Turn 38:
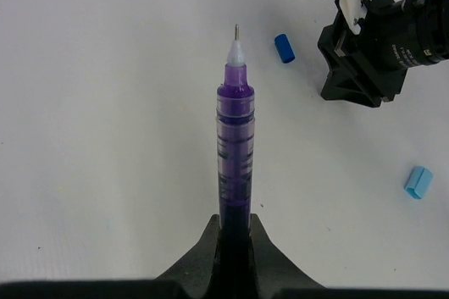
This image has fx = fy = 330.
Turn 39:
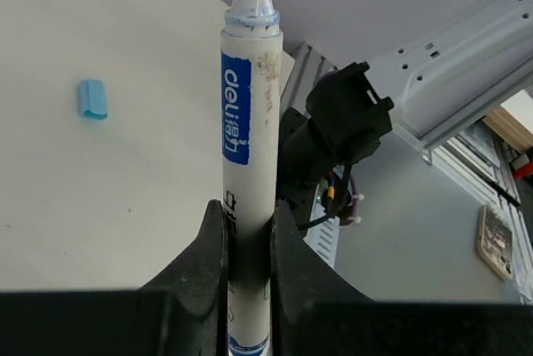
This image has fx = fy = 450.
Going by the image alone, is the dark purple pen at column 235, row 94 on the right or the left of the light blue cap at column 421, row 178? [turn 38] left
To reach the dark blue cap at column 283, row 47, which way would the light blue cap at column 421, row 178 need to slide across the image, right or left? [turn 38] left
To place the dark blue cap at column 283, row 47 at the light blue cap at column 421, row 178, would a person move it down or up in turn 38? down
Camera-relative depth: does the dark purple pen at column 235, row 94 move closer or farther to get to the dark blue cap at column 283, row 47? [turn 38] farther
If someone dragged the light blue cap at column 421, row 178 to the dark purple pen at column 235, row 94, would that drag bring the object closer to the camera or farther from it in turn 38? closer
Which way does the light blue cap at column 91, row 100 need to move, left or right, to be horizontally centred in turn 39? right
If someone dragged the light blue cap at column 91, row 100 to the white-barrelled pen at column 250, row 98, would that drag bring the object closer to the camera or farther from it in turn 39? closer
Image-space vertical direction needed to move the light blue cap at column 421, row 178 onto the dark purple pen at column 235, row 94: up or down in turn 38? up
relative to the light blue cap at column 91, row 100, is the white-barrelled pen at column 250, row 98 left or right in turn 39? right
